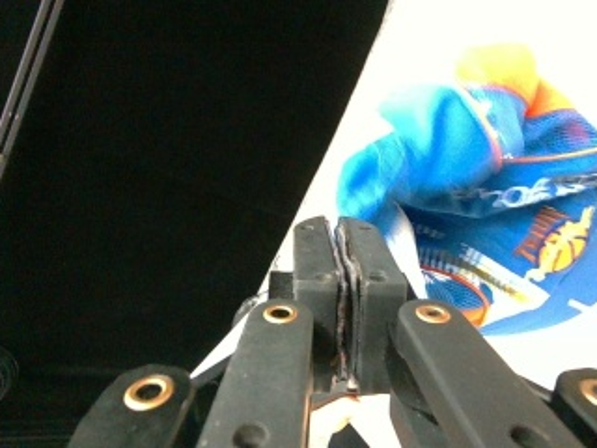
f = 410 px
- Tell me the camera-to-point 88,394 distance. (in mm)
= 1342
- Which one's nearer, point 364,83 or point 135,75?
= point 364,83
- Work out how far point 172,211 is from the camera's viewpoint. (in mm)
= 1231
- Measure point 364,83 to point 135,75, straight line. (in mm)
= 699
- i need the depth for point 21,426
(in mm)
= 1196
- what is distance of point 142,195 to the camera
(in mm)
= 1171
